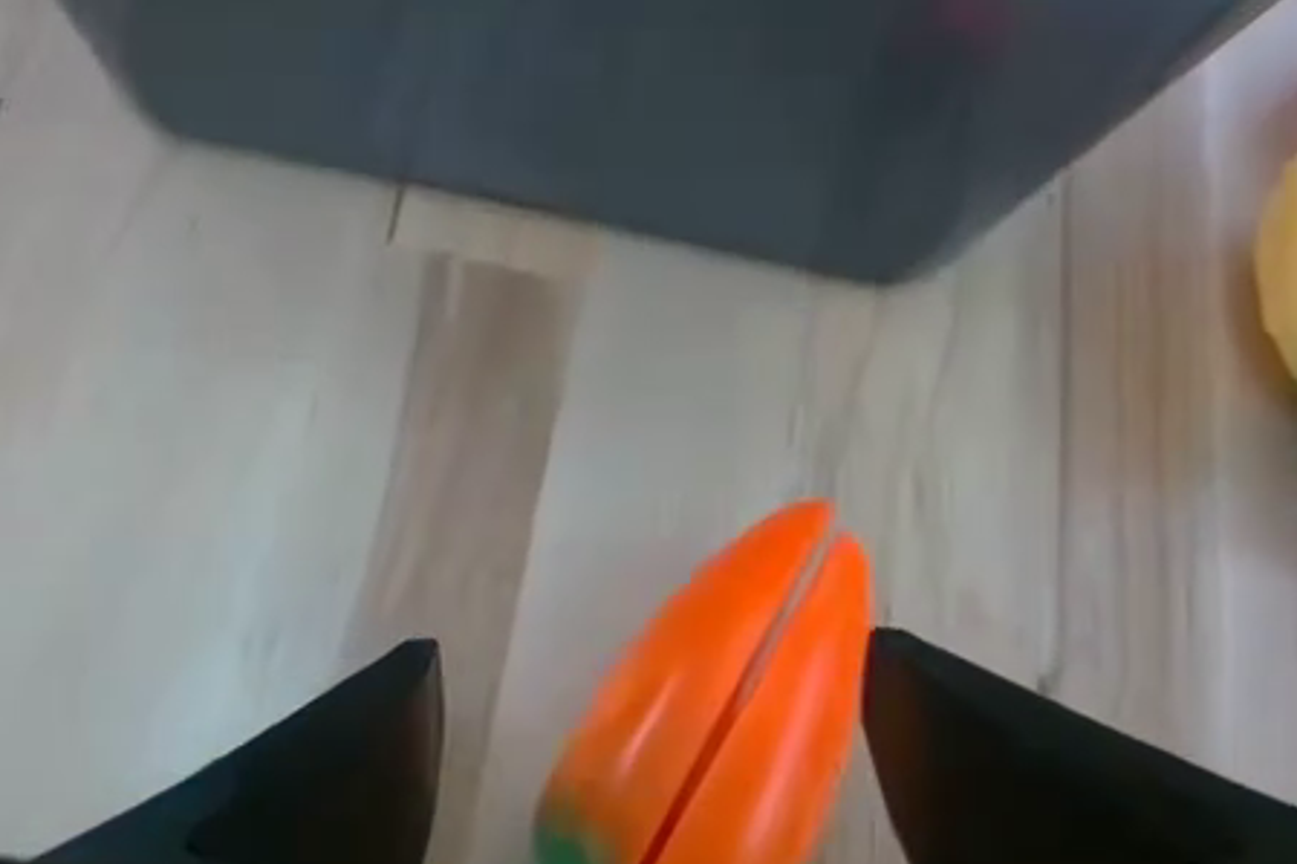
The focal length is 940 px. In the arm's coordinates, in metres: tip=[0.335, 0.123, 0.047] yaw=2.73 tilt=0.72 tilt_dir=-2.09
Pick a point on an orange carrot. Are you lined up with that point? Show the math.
Orange carrot: at (732, 671)
Where the gripper would land, going straight down: (617, 710)
Error right in the picture ≈ 0.016 m
Error up in the picture ≈ 0.005 m
Picture right, in the arm's axes = (cos(yaw), sin(yaw)) = (cos(2.73), sin(2.73)) = (-0.916, 0.400)
Picture up, in the arm's axes = (-sin(yaw), cos(yaw)) = (-0.400, -0.916)
Move = error right × picture right + error up × picture up = 0.016 × (-0.916, 0.400) + 0.005 × (-0.400, -0.916) = (-0.017, 0.002) m
Target = tip + move = (0.335, 0.123) + (-0.017, 0.002) = (0.318, 0.125) m
Length of the move = √((-0.017)² + 0.002²) = 0.017 m
Lined up (within 0.02 m)? 0.017 < 0.02, so yes
